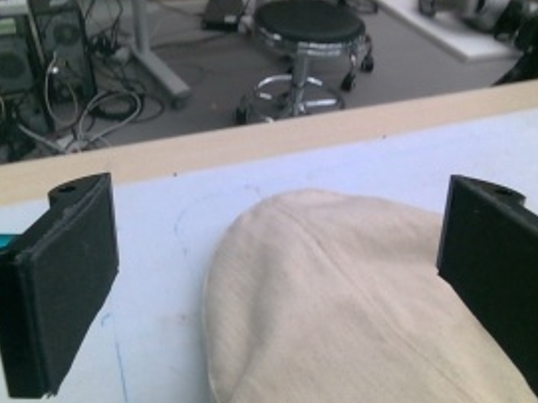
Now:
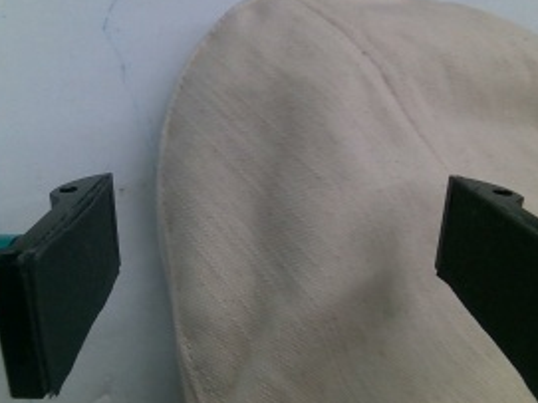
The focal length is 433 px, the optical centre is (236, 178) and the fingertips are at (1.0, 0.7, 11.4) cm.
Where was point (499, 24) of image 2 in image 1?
[396, 207]
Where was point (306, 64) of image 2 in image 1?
[274, 238]
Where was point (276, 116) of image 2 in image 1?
[259, 265]
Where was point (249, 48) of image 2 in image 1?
[247, 233]
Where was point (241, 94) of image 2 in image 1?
[242, 256]
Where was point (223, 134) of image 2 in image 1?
[233, 277]
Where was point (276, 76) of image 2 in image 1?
[260, 246]
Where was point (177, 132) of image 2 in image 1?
[212, 279]
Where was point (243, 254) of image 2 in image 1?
[242, 335]
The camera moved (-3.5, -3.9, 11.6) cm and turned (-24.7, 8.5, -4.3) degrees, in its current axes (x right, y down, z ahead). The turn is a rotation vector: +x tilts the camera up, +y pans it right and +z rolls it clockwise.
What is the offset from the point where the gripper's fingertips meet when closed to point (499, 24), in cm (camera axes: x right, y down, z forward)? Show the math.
Match in image 1: (396, 207)
Lens distortion: small
Without the rotation = (396, 207) rotated by (24.7, -8.5, 4.3) degrees = (337, 26)
Disparity in x = 337 - 499 = -162 px
Pixels from centre = 337 - 236 = 101 px
Depth = (focal length * move right - pixels from centre * move ahead) / disparity = (433 * (-3.5) - 101 * 11.6) / (-162) = (-1515.5 - 1171.6) / (-162) = -2687.1 / (-162) = 16.6 cm
Right of the camera: about 10.2 cm
Down from the camera: about -6.0 cm
Offset = (right, down, depth) - fingertips = (10.2, -6.0, 16.6) - (1.0, 0.7, 11.4) = (9.2, -6.7, 5.2) cm
Would the fingertips close on that exact spot? no
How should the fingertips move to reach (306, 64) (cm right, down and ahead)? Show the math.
Match in image 1: (274, 238)
Lens distortion: small
Without the rotation = (274, 238) rotated by (24.7, -8.5, 4.3) degrees = (211, 47)
Disparity in x = 211 - 306 = -95 px
Pixels from centre = 211 - 236 = -25 px
Depth = (focal length * move right - pixels from centre * move ahead) / disparity = (433 * (-3.5) - (-25) * 11.6) / (-95) = (-1515.5 - (-290)) / (-95) = -1225.5 / (-95) = 12.9 cm
Right of the camera = (x - centre x) * depth / focal length = (306 - 236) * 12.9 / 433 = 2.1 cm
Down from the camera = (y - centre y) * depth / focal length = (64 - 178) * 12.9 / 433 = -3.4 cm
Offset = (right, down, depth) - fingertips = (2.1, -3.4, 12.9) - (1.0, 0.7, 11.4) = (1.1, -4.1, 1.5) cm
Would the fingertips close on that exact spot? no
